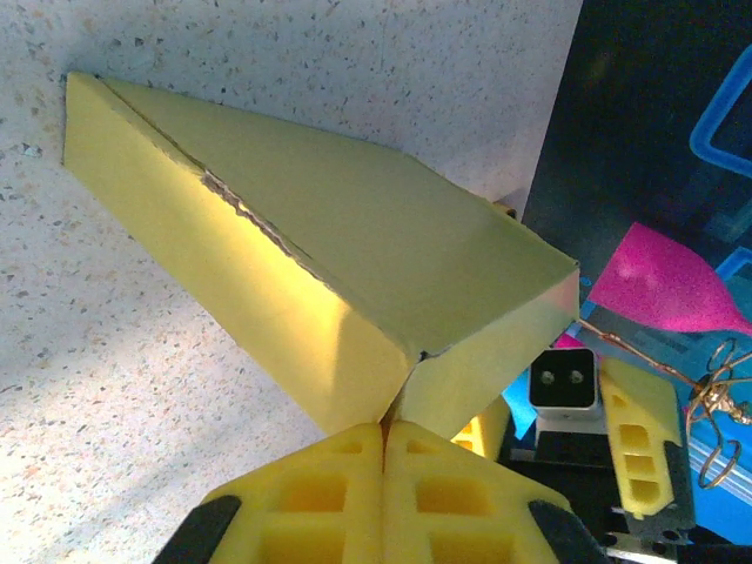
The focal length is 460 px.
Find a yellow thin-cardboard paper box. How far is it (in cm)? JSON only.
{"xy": [371, 282], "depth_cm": 10.6}
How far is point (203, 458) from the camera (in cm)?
31.1
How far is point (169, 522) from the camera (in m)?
0.319
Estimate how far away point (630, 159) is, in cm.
51.4
